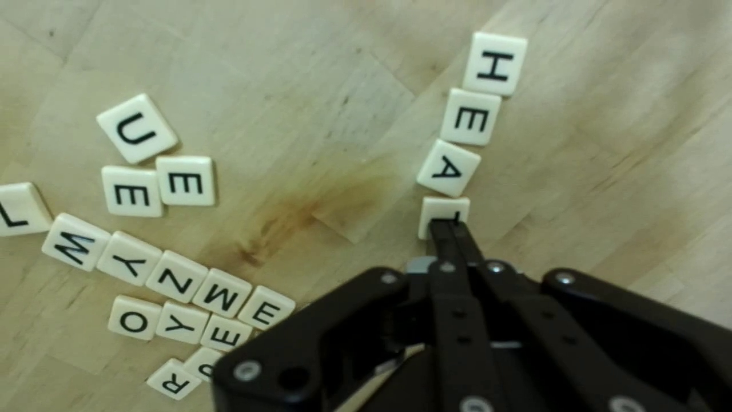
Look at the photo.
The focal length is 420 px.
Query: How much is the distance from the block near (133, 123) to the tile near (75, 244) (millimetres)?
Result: 56 millimetres.
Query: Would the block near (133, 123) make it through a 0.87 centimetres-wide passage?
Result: No.
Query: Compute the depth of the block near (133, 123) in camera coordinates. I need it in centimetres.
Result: 14.0 centimetres.
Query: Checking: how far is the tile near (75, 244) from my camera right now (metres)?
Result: 0.158 metres.
